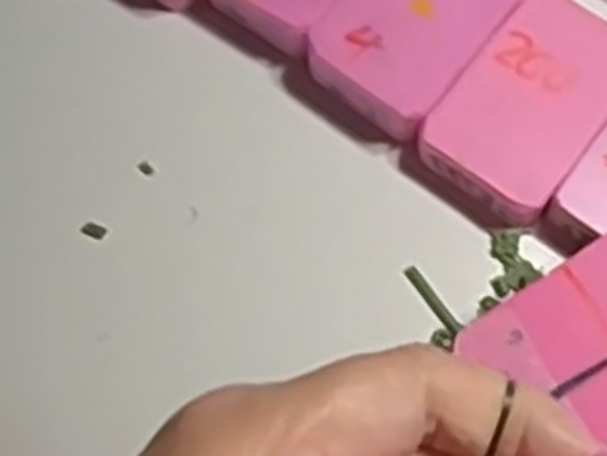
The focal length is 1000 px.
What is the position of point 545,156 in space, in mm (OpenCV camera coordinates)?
(74, -22, 305)

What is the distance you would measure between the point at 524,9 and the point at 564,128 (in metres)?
0.042

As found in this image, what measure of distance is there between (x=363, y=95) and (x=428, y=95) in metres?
0.021

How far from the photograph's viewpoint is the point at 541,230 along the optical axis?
320 mm

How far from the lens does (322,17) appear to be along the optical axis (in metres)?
0.317

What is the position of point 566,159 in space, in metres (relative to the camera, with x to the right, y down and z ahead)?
(0.080, -0.021, 0.304)

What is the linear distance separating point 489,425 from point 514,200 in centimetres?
12.0

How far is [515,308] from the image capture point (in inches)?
10.98

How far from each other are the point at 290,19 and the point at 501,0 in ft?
0.225

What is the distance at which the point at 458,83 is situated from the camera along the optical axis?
12.28 inches

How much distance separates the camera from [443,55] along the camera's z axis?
0.314 meters

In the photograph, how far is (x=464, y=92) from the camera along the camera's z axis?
31.2 centimetres

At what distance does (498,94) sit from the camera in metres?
0.311

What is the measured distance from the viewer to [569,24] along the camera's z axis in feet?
1.036

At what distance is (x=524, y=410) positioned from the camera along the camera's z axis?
0.649 ft

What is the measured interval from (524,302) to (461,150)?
0.055 m

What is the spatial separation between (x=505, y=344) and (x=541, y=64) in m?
0.093

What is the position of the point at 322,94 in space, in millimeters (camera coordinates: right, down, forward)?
(6, -45, 331)
